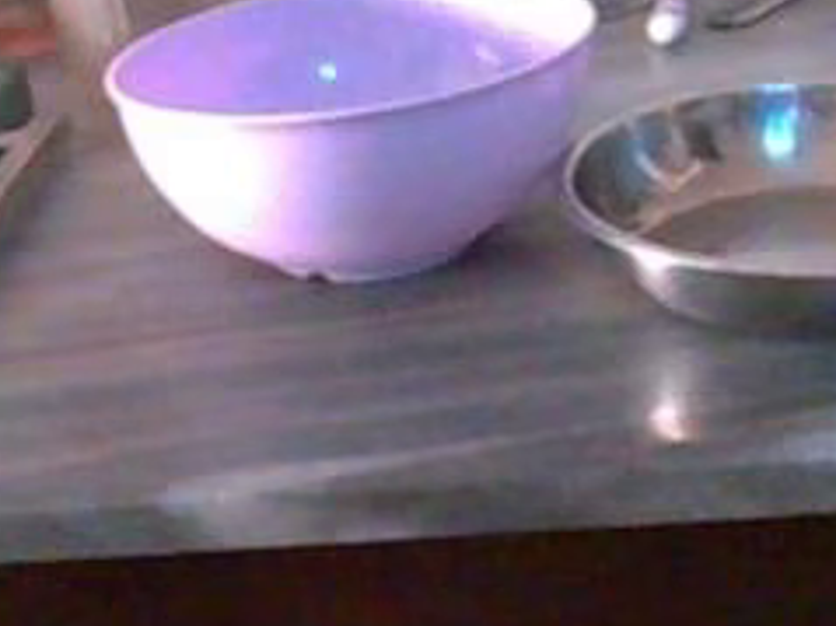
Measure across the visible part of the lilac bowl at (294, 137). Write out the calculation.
True size ≈ 11.8 cm
Endpoints: (138, 155), (576, 106)
Size in the image = √((576 - 138)² + (155 - 106)²) = 441 px
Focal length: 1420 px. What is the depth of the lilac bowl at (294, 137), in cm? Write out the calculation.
Depth = focal length × true size / size in the image = 1420 × 11.8 / 441 = 38.0 cm
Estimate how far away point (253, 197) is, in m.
0.368
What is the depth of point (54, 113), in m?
0.547
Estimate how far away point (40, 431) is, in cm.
35.7
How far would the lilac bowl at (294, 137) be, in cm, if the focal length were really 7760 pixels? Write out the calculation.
Depth = focal length × true size / size in the image = 7760 × 11.8 / 441 = 207.6 cm
